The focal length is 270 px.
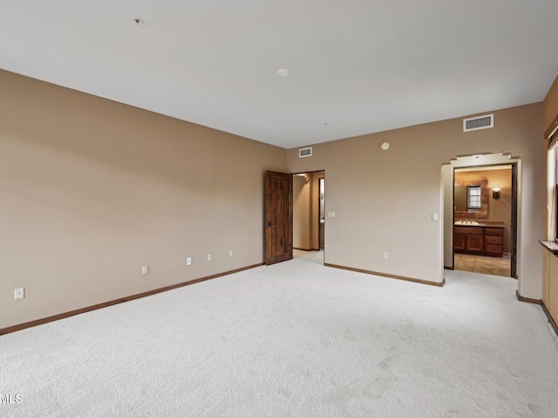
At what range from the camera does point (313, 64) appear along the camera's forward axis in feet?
8.70

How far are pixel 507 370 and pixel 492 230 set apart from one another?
5.85 m

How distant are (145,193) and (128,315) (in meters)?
1.65

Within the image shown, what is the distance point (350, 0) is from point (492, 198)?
782 cm

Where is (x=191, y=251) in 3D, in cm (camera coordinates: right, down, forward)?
(-148, 72, 448)

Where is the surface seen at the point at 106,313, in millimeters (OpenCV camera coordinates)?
(-2094, 1268, 3200)

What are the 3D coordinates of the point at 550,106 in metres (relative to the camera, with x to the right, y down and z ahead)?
(3.12, -1.18, 3.29)

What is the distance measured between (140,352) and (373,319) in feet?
8.02

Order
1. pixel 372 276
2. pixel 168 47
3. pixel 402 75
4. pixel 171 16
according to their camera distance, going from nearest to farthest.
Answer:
1. pixel 171 16
2. pixel 168 47
3. pixel 402 75
4. pixel 372 276

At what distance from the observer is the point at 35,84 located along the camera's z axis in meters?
2.85

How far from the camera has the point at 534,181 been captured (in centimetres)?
371

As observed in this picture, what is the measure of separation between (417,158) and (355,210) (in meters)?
1.42

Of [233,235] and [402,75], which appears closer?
[402,75]

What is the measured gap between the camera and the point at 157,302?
359 centimetres

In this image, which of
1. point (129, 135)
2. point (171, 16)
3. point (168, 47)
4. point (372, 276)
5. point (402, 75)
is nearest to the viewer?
point (171, 16)

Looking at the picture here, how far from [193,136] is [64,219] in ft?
7.32

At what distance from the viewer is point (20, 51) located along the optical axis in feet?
7.62

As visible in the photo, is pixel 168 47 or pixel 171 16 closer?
pixel 171 16

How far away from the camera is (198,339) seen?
8.60 ft

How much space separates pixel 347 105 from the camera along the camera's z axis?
12.3 ft

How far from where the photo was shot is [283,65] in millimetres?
2663

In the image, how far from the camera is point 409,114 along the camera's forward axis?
4143mm
